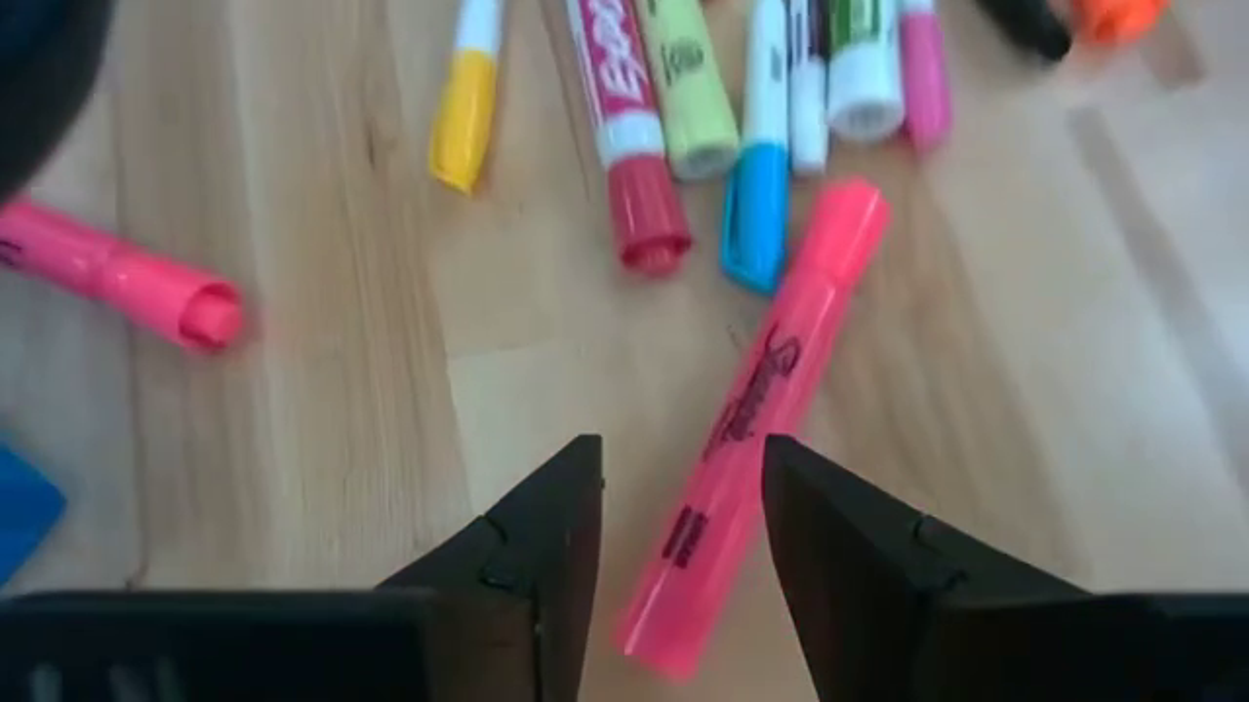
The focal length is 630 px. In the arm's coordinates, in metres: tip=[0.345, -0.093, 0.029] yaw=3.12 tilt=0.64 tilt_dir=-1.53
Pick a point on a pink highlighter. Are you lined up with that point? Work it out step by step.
Pink highlighter: at (713, 527)
Going straight down, the gripper lands at: (682, 482)
Offset right in the picture ≈ 0.006 m
Offset up in the picture ≈ -0.010 m
Picture right, in the arm's axes = (cos(yaw), sin(yaw)) = (cos(3.12), sin(3.12)) = (-1.000, 0.022)
Picture up, in the arm's axes = (-sin(yaw), cos(yaw)) = (-0.022, -1.000)
Move = offset right · picture right + offset up · picture up = 0.006 · (-1.000, 0.022) + (-0.010) · (-0.022, -1.000) = (-0.006, 0.010) m
Goal = tip + move = (0.345, -0.093) + (-0.006, 0.010) = (0.339, -0.083) m
Distance to move = √((-0.006)² + 0.010²) = 0.012 m
Lined up (within 0.02 m)? 0.012 < 0.02, so yes
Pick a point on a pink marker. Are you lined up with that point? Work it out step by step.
Pink marker: at (644, 203)
Going straight down, the gripper lands at: (682, 482)
Offset right in the picture ≈ -0.006 m
Offset up in the picture ≈ 0.064 m
Picture right, in the arm's axes = (cos(yaw), sin(yaw)) = (cos(3.12), sin(3.12)) = (-1.000, 0.022)
Picture up, in the arm's axes = (-sin(yaw), cos(yaw)) = (-0.022, -1.000)
Move = offset right · picture right + offset up · picture up = -0.006 · (-1.000, 0.022) + 0.064 · (-0.022, -1.000) = (0.005, -0.064) m
Goal = tip + move = (0.345, -0.093) + (0.005, -0.064) = (0.350, -0.157) m
Distance to move = √(0.005² + (-0.064)²) = 0.064 m
Lined up (within 0.02 m)? 0.064 ≥ 0.02, so no
